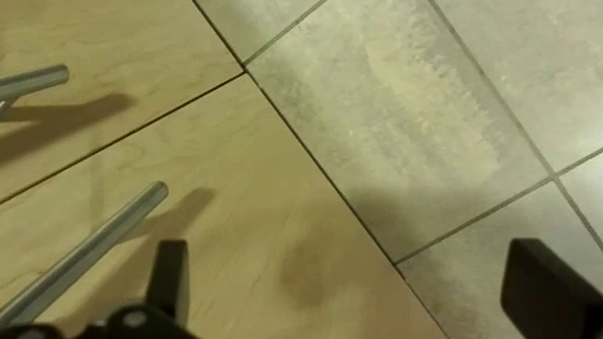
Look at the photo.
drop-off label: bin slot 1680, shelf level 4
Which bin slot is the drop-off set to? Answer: Bin slot 1680
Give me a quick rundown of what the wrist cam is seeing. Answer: The view is tilted, with light wood panels on the left, each with a metal bar sticking out over it and casting a shadow. Grey-beige tiles with darker grout lines fill the right side. Dark gripper parts show at the bottom edge and lower right.
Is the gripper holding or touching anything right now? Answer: Nothing is visible between the gripper's fingers, and I can't see it clearly touching anything.
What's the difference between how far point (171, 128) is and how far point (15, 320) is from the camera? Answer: 25.9 centimeters
